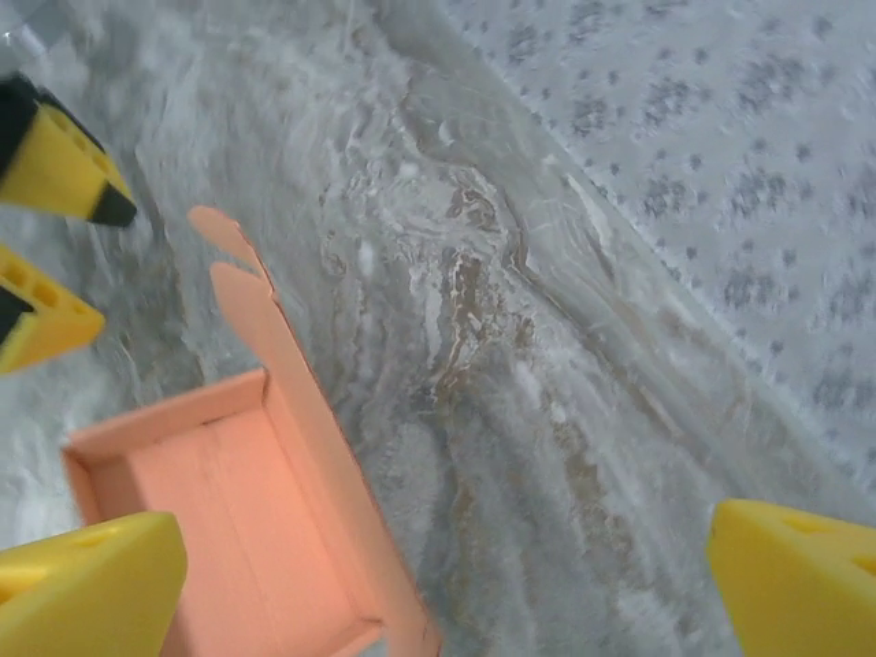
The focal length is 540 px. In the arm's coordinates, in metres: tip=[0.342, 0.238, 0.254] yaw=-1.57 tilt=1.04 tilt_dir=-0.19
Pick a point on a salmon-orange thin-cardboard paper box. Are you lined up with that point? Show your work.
Salmon-orange thin-cardboard paper box: at (299, 574)
Going straight down, the gripper lands at: (309, 626)
Error right in the image ≈ -0.009 m
Error up in the image ≈ 0.026 m
Image right, in the arm's axes = (cos(yaw), sin(yaw)) = (cos(-1.57), sin(-1.57)) = (0.001, -1.000)
Image up, in the arm's axes = (-sin(yaw), cos(yaw)) = (1.000, 0.001)
Move = error right × image right + error up × image up = -0.009 × (0.001, -1.000) + 0.026 × (1.000, 0.001) = (0.026, 0.009) m
Target = tip + move = (0.342, 0.238) + (0.026, 0.009) = (0.368, 0.247) m
Length of the move = √(0.026² + 0.009²) = 0.028 m
Lined up (within 0.02 m)? 0.028 ≥ 0.02, so no
